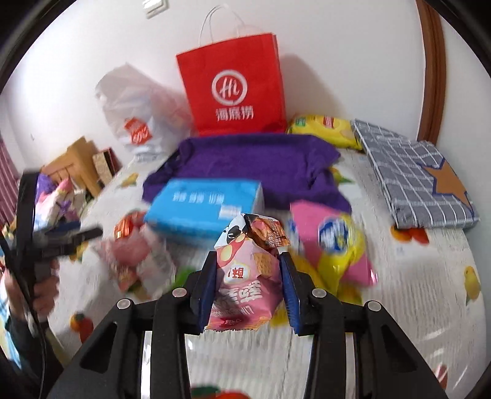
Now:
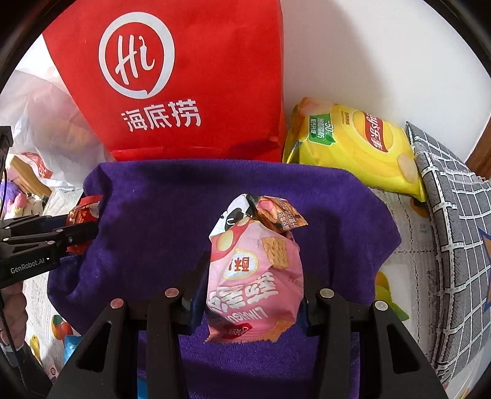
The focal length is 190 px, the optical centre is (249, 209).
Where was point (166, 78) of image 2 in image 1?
[242, 98]
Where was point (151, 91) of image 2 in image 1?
[235, 102]
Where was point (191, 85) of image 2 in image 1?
[252, 102]
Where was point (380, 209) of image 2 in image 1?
[327, 144]
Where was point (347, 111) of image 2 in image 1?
[314, 115]
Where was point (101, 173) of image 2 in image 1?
[189, 143]
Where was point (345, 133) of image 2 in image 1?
[312, 123]
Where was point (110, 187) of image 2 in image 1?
[193, 150]
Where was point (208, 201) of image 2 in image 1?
[253, 150]
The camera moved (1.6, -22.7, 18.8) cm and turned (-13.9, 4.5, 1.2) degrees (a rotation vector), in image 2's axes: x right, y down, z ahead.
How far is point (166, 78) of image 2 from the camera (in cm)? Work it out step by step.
Match in image 1: (242, 98)
Lens distortion: too large to triangulate
Estimated depth ≈ 10.9 cm
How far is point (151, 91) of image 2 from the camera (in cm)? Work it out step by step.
Match in image 1: (235, 102)
Lens distortion: too large to triangulate
Estimated depth ≈ 12.0 cm
